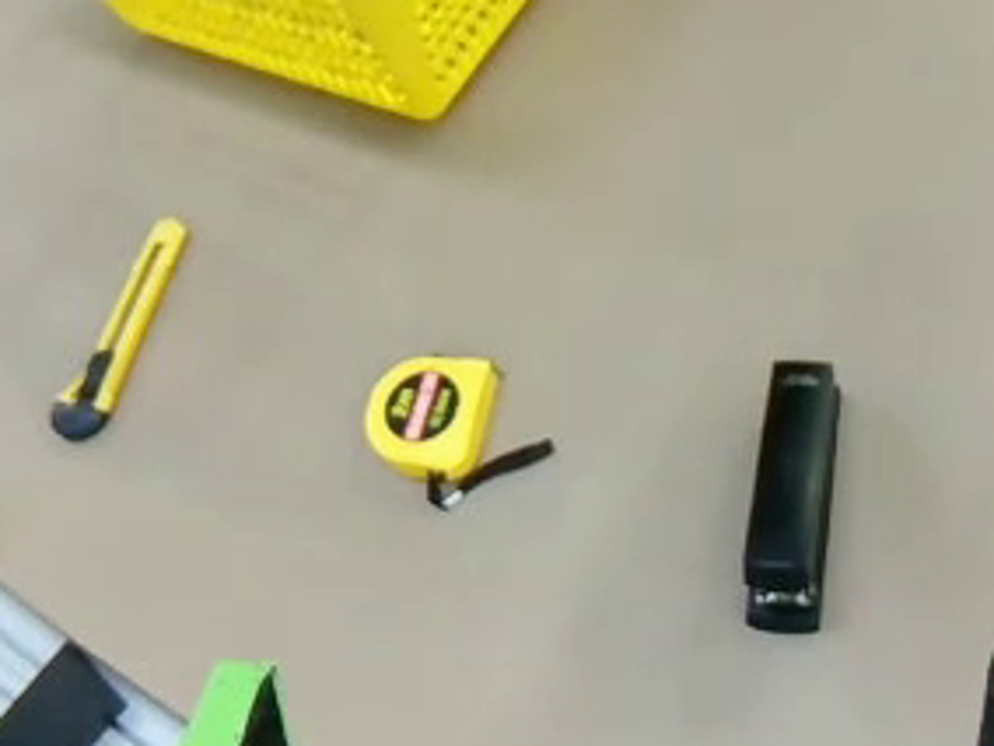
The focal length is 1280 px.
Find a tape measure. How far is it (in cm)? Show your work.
Location: (432, 404)
Edges: (401, 361), (485, 478)
Size in the image = √((485 − 401)² + (478 − 361)²) = 144 px
True size ≈ 7.2 cm
Distance = focal length × true size ÷ size in the image = 1280 × 7.2 ÷ 144 = 64.0 cm
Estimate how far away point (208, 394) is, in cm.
66.6
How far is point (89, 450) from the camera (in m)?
0.663
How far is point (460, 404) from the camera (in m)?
0.611
